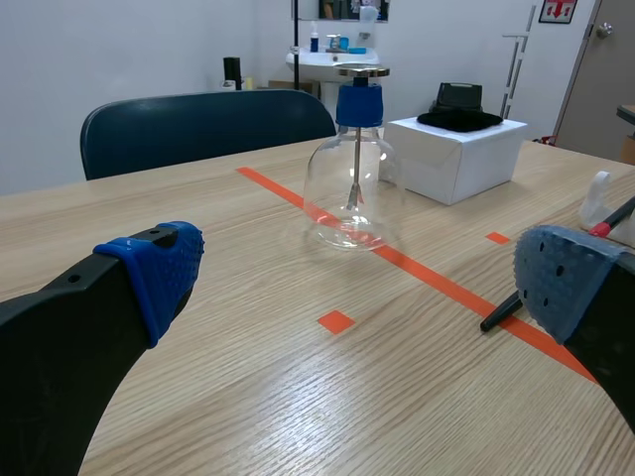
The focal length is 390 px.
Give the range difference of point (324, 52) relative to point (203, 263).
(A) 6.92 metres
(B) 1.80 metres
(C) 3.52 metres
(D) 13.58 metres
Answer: B
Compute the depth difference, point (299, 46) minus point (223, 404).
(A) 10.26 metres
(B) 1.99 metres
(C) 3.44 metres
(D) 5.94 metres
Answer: B
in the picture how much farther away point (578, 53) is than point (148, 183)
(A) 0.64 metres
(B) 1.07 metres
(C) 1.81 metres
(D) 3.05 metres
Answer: C
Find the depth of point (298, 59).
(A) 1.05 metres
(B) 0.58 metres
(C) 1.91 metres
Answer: C
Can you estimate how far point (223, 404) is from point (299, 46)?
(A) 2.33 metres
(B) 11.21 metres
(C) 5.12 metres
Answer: A
